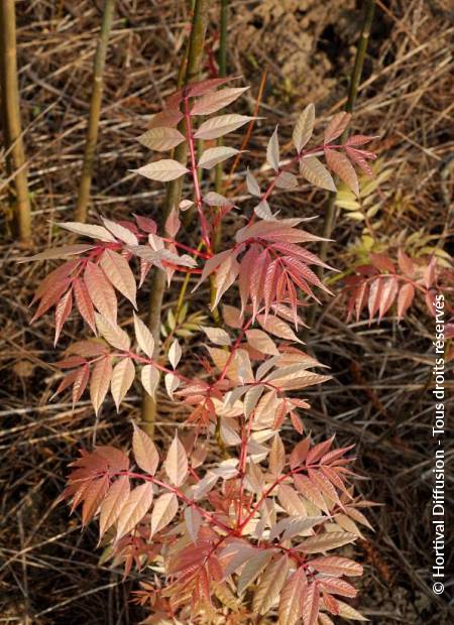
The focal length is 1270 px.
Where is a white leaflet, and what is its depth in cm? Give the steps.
Position in the image: (89, 231)
Edges: (57, 224), (114, 237)
Span in pixels = sqrt((114 - 57)**2 + (237 - 224)**2) = 58 px
Actual span ~ 6.2 cm
Distance = focal length * actual span / span in pixels = 1270 * 6.2 / 58 = 135.8 cm
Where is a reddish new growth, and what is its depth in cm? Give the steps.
Position in the image: (235, 394)
Edges: (195, 84), (231, 620)
Span in pixels = sqrt((231 - 195)**2 + (620 - 84)**2) = 537 px
Actual span ~ 62.5 cm
Distance = focal length * actual span / span in pixels = 1270 * 62.5 / 537 = 147.8 cm
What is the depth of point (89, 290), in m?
1.341
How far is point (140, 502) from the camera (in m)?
1.448
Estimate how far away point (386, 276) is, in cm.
177.4
